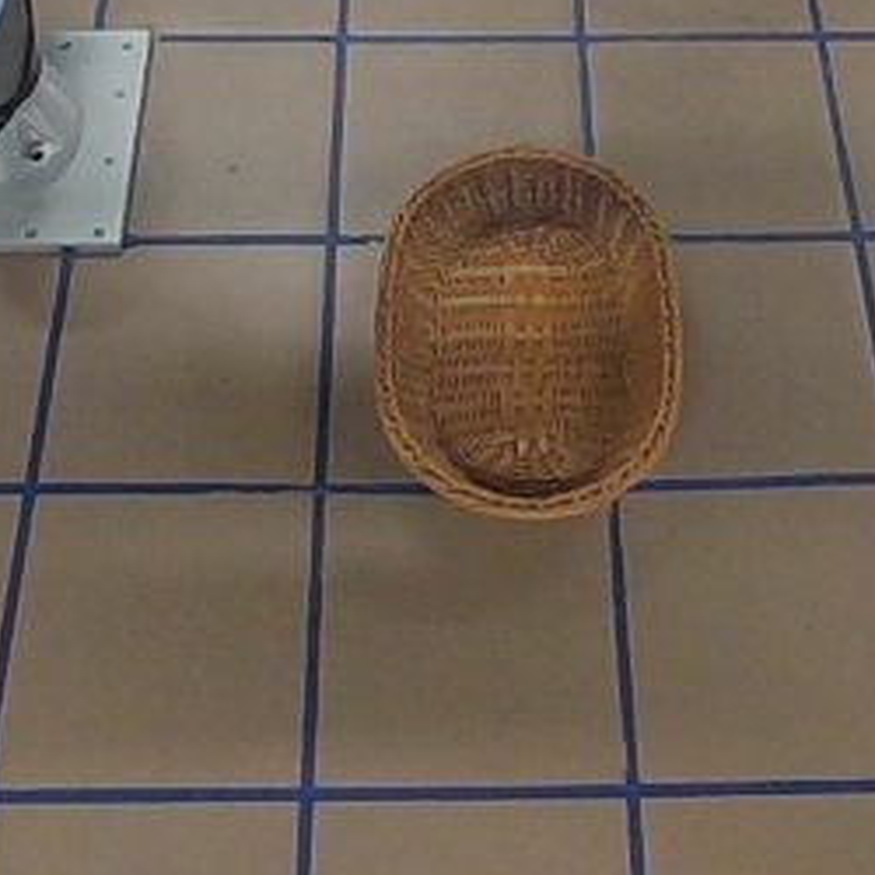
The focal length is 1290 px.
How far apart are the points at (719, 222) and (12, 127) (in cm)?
64.1
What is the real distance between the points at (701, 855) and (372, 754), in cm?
24.8
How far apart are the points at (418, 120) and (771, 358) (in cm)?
40.6
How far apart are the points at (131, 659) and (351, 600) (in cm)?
17.5
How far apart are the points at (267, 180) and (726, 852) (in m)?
0.694
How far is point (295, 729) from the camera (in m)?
0.970
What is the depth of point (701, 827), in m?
0.933
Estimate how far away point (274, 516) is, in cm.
105.4
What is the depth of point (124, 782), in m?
0.952
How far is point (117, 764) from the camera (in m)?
0.955
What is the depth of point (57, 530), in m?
1.049
